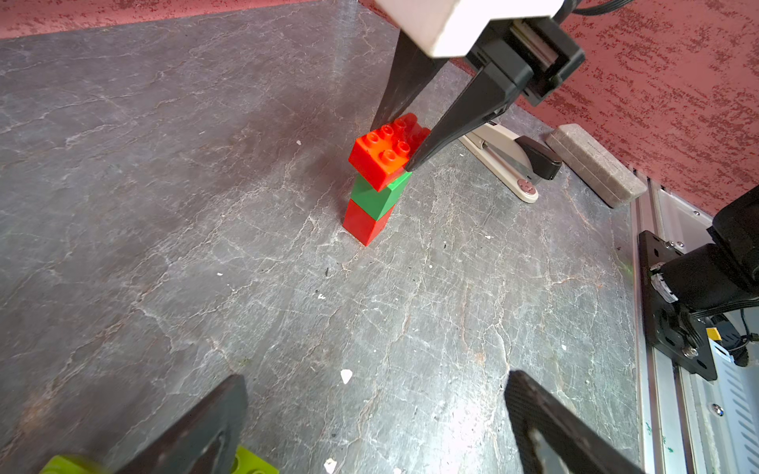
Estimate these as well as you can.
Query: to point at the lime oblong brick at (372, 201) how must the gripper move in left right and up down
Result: left: 0.3 cm and up: 1.0 cm
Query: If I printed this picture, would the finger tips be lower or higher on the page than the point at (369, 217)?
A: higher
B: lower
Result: B
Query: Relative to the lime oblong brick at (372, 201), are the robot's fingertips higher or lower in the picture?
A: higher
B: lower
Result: B
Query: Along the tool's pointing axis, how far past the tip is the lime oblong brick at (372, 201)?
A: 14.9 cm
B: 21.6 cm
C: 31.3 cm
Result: A
